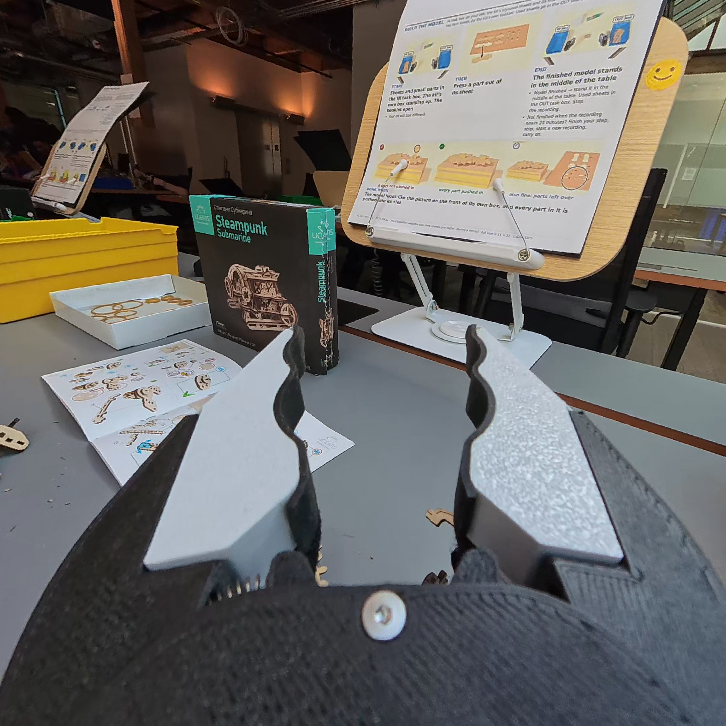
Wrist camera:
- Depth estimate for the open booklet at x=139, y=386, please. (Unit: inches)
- 14.3 inches
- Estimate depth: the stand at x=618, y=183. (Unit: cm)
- 31.3 centimeters
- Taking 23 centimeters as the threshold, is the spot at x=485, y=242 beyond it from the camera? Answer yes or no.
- Yes
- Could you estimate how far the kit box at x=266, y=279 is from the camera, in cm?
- 40.3 centimeters
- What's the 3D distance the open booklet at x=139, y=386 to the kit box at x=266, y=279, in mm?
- 158 millimeters
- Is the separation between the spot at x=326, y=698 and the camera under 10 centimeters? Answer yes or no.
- Yes
